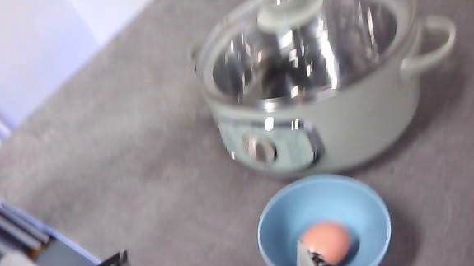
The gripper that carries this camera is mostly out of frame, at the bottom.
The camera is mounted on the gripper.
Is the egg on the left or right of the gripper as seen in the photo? right
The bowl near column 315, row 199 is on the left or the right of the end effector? right
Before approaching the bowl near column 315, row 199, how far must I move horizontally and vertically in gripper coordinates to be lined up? right 10.6 cm / down 8.3 cm
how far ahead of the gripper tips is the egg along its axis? approximately 20.1 cm
